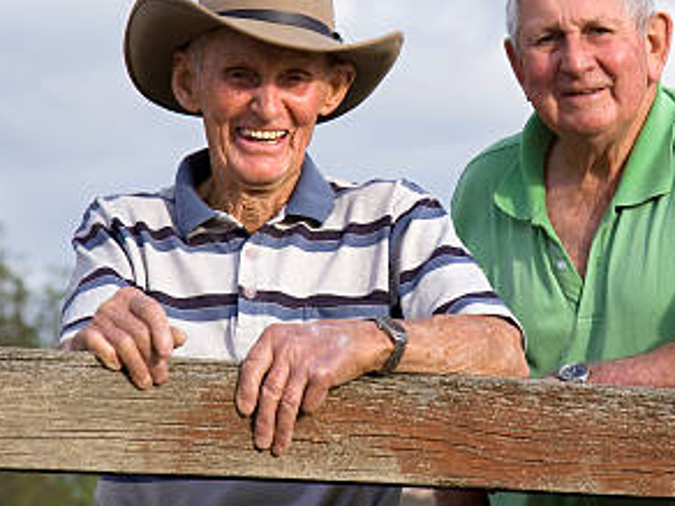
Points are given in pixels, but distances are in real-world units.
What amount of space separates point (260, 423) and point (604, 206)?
4.98ft

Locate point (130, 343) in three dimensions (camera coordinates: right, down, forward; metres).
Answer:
(-0.30, 0.13, 2.57)

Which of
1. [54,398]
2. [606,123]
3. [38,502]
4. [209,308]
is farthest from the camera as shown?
[38,502]

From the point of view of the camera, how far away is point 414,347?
9.18 ft

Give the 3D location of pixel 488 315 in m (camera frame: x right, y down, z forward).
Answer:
(0.26, 0.11, 3.01)

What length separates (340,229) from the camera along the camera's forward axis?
3.26 meters

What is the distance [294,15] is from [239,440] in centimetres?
110

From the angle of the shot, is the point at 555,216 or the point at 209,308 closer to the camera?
the point at 209,308

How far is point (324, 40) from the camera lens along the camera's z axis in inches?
131

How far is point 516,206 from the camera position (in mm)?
3955

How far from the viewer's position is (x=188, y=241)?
327 cm

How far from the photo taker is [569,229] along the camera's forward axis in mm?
3868

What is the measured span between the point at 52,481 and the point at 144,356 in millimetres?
25015

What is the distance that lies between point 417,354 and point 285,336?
29cm

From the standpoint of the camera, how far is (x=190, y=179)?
3.43 m

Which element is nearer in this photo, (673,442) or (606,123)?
(673,442)

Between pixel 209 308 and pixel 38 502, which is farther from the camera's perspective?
pixel 38 502

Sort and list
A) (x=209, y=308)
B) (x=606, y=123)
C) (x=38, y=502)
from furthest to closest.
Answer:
(x=38, y=502)
(x=606, y=123)
(x=209, y=308)

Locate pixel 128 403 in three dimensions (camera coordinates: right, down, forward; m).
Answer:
(-0.30, 0.22, 2.55)

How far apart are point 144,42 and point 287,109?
38 cm

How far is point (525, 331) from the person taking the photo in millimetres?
3772

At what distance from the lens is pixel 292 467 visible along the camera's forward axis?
101 inches

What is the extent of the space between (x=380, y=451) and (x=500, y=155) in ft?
5.43
